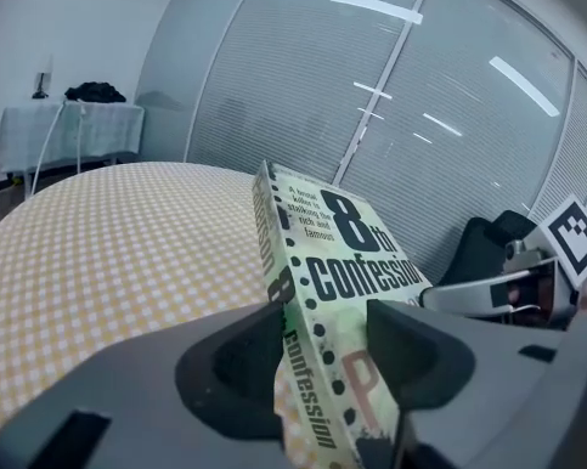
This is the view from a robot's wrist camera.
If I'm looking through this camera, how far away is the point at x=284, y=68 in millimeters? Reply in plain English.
769 mm or so.
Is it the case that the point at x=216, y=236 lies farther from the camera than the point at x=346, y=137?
No
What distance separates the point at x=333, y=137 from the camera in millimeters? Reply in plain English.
Maybe 826 mm.
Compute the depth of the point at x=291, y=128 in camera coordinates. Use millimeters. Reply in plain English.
Around 885 mm.
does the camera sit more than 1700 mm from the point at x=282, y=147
No
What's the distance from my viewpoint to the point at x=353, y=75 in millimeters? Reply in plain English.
I'd say 671 mm.
